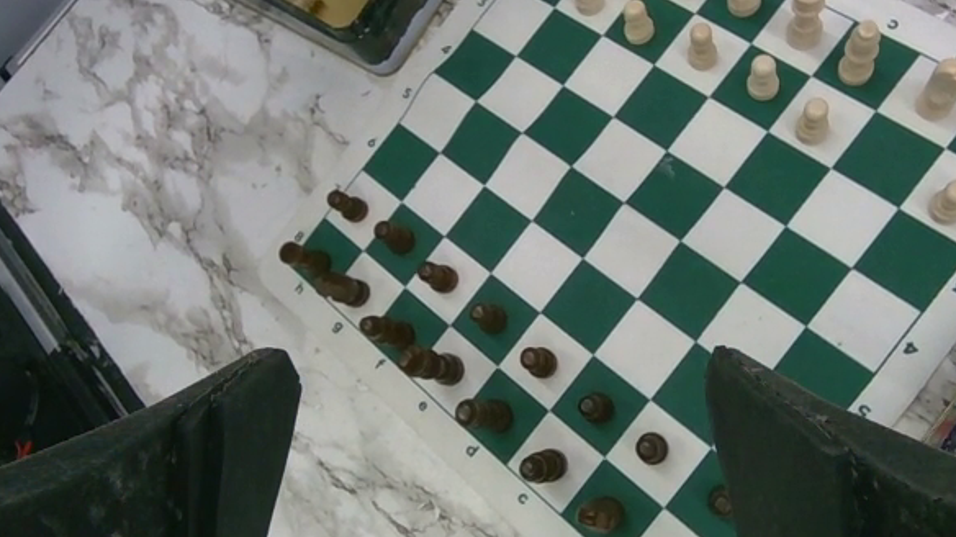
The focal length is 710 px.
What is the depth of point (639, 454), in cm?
34.5
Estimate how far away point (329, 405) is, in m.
0.411
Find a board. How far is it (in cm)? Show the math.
Pixel: (588, 174)
Endpoints: (432, 37), (907, 402)
Size in the image = sqrt((907 - 432)**2 + (402 - 37)**2) = 599 px
True size ~ 33.3 cm
Depth = focal length * true size / size in the image = 710 * 33.3 / 599 = 39.5 cm
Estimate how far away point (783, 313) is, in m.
0.347
